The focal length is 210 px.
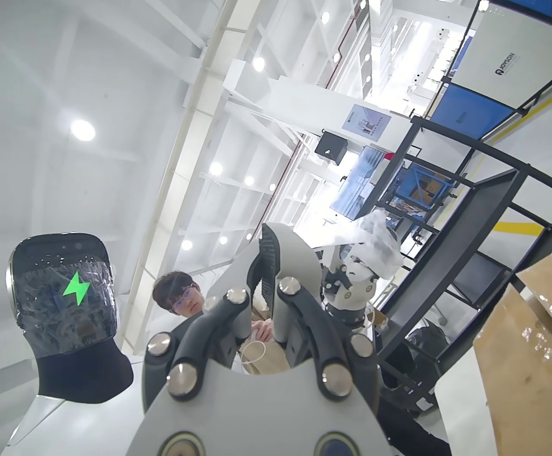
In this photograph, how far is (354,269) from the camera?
11.06 inches

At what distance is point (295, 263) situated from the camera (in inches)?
4.35

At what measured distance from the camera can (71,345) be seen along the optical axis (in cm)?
32.5

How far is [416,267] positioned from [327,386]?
1.10 metres

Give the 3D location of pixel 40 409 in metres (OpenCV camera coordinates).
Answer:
(-0.334, 0.257, 0.289)

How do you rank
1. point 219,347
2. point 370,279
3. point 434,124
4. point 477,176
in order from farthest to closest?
1. point 477,176
2. point 434,124
3. point 370,279
4. point 219,347

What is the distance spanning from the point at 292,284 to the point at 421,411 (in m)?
1.84

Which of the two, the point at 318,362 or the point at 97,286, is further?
the point at 97,286

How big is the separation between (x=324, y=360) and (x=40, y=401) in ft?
1.60

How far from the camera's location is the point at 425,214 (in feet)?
10.84

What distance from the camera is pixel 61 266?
35.2 cm

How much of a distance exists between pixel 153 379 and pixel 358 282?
27.1cm

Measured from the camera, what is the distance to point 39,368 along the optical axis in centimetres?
31.7

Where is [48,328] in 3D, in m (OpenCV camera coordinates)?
(-0.333, 0.142, 0.314)

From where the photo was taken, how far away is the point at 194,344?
0.226 feet

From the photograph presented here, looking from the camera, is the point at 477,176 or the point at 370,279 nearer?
the point at 370,279

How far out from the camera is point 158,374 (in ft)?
0.21

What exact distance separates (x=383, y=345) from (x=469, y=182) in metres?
0.80

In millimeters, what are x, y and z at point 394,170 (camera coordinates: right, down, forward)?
(457, -226, 707)

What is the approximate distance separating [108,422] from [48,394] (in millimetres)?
119

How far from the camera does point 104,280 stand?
40.2cm

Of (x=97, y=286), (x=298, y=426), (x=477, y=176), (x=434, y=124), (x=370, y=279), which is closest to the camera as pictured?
(x=298, y=426)

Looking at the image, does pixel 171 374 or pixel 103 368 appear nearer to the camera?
pixel 171 374
